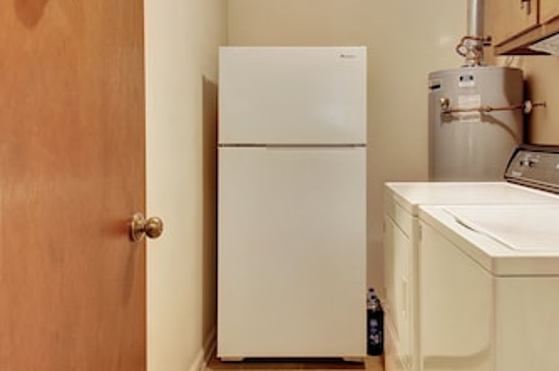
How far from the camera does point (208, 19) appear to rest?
2417 mm

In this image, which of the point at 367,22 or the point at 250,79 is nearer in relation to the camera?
the point at 250,79

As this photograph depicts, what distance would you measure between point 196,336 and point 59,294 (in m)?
1.69

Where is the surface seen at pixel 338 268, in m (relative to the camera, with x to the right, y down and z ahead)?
(0.31, 0.41, 2.36)

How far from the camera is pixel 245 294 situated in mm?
2408

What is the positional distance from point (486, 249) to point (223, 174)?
168 cm

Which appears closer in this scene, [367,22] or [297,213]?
[297,213]

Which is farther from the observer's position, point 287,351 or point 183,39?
point 287,351

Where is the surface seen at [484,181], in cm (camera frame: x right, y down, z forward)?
(102, -3, 216)

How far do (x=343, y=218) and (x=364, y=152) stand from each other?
35cm

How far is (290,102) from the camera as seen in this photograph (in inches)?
90.2

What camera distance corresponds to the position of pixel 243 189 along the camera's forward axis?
237cm

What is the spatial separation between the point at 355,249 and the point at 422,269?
97 cm

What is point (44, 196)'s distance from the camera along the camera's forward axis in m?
0.73

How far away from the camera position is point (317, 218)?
2.35m

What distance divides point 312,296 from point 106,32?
179 cm

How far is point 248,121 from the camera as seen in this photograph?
2326mm

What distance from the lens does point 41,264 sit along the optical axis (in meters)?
0.73

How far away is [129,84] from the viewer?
3.33 ft

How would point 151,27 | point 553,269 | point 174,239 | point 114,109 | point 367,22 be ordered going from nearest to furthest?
point 553,269 < point 114,109 < point 151,27 < point 174,239 < point 367,22

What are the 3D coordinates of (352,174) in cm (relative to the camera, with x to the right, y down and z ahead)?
(38, -7, 231)

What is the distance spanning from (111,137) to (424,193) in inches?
44.2

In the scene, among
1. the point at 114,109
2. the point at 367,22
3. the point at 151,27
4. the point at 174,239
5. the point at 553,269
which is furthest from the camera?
the point at 367,22
